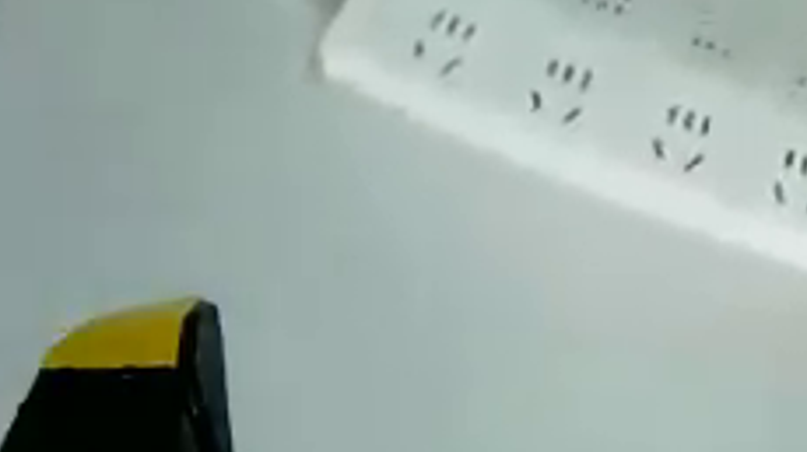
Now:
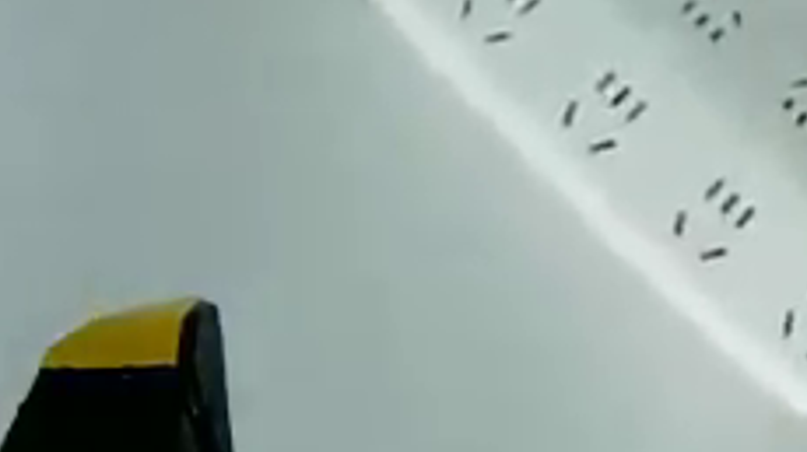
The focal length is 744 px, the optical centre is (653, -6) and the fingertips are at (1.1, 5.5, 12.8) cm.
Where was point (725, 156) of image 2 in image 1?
[668, 87]
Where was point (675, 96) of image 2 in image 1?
[610, 59]
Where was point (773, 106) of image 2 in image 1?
[686, 45]
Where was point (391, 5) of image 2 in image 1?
[350, 69]
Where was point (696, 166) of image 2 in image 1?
[651, 102]
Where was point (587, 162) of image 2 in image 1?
[564, 131]
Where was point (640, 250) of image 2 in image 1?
[631, 182]
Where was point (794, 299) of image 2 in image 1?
[774, 173]
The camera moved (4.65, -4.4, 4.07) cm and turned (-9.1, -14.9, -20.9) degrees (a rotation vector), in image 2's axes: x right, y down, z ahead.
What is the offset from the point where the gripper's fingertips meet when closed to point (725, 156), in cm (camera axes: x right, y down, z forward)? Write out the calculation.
Match in image 1: (668, 87)
Lens distortion: small
Corrected for the turn = (668, 87) rotated by (9.1, 14.9, 20.9) degrees = (848, 7)
Shift in y = 7 - 156 = -149 px
Pixels from centre = 7 - (-6) = 13 px
Depth = (focal length * move down - pixels from centre * move ahead) / shift = (744 * (-4.4) - 13 * 4.07) / (-149) = (-3273.6 - 52.91) / (-149) = -3326.51 / (-149) = 22.3 cm
Right of the camera = (x - centre x) * depth / focal length = (725 - 653) * 22.3 / 744 = 2.2 cm
Down from the camera = (y - centre y) * depth / focal length = (156 - (-6)) * 22.3 / 744 = 4.9 cm
Offset = (right, down, depth) - fingertips = (2.2, 4.9, 22.3) - (1.1, 5.5, 12.8) = (1.1, -0.6, 9.5) cm
Between the fingers? no
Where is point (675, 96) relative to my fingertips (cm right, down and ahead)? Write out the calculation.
Match in image 1: (610, 59)
Lens distortion: small
Corrected for the turn = (610, 59) rotated by (9.1, 14.9, 20.9) degrees = (802, -42)
Shift in y = -42 - 96 = -138 px
Pixels from centre = -42 - (-6) = -36 px
Depth = (focal length * move down - pixels from centre * move ahead) / shift = (744 * (-4.4) - (-36) * 4.07) / (-138) = (-3273.6 - (-146.52)) / (-138) = -3127.08 / (-138) = 22.7 cm
Right of the camera = (x - centre x) * depth / focal length = (675 - 653) * 22.7 / 744 = 0.7 cm
Down from the camera = (y - centre y) * depth / focal length = (96 - (-6)) * 22.7 / 744 = 3.1 cm
Offset = (right, down, depth) - fingertips = (0.7, 3.1, 22.7) - (1.1, 5.5, 12.8) = (-0.4, -2.4, 9.9) cm
Between the fingers? no
